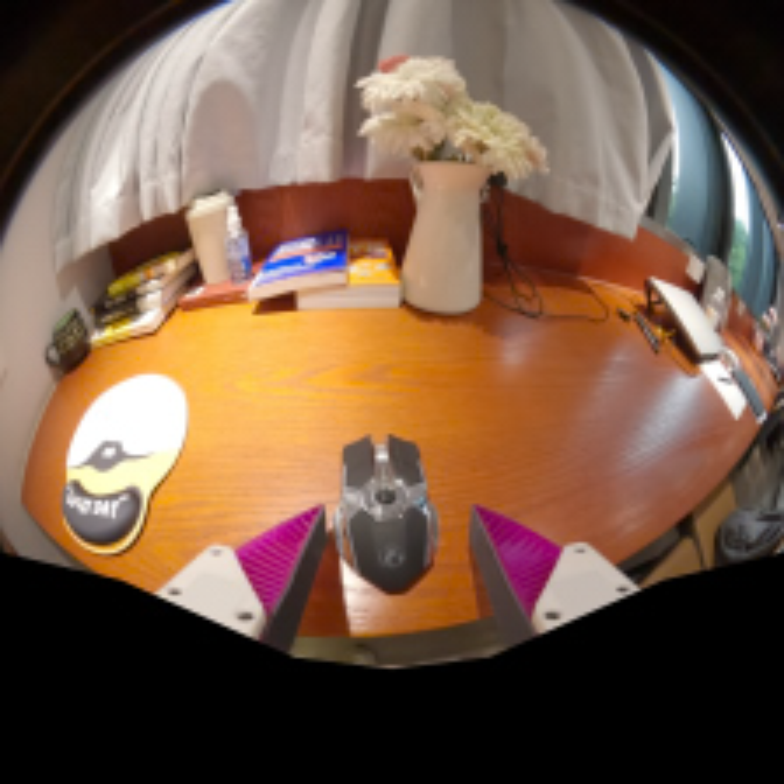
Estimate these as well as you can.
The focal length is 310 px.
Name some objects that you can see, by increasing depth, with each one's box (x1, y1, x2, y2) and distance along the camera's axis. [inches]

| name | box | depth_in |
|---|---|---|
| black computer mouse | [336, 434, 438, 595] | 7.0 |
| white paper cup | [186, 192, 234, 284] | 14.3 |
| white ceramic vase | [402, 161, 490, 315] | 15.1 |
| yellow book | [298, 238, 402, 308] | 16.4 |
| clear spray bottle | [228, 206, 252, 284] | 16.5 |
| blue book | [248, 231, 350, 301] | 16.7 |
| black cable | [483, 175, 609, 322] | 18.7 |

